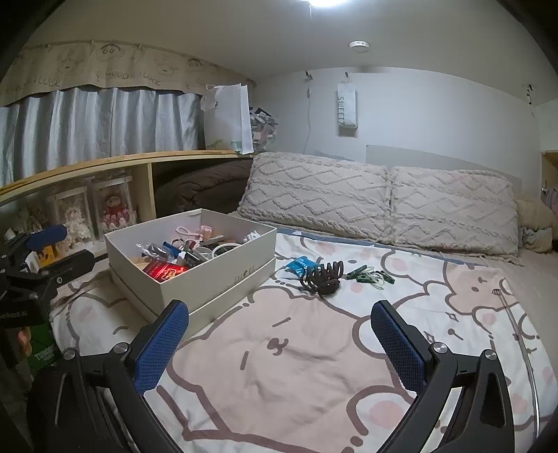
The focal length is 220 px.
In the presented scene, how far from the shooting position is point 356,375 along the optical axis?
0.230 m

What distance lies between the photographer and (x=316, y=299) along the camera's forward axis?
16.09 inches

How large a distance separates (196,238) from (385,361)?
50.9cm

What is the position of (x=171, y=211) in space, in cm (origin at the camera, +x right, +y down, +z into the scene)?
(-39.6, -10.3, 70.2)

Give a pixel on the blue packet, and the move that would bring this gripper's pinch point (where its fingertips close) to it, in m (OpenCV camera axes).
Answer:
(299, 265), offset (0.044, 0.024, 0.383)

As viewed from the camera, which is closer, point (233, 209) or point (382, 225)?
point (382, 225)

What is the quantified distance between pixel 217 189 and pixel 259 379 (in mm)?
766

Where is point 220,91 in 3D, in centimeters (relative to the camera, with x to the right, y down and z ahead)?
(-29.5, -72.8, 84.2)

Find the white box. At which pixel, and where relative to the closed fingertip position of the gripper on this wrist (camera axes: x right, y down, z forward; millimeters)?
(216, 282), offset (-106, 33, 207)

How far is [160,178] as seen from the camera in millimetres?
864

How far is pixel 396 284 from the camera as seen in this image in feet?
1.449

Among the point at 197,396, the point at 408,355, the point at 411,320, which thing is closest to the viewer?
the point at 408,355

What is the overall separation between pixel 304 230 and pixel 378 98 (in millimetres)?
995

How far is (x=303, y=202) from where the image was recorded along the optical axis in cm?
87.1

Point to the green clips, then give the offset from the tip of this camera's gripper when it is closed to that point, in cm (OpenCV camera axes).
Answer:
(369,275), offset (20.6, 4.6, 33.9)

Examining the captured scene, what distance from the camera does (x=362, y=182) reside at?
84.0cm

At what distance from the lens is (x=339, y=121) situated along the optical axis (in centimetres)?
111.8

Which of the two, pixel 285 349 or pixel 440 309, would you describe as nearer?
pixel 285 349

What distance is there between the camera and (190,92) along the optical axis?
942mm

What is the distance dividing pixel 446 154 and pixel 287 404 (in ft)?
4.673
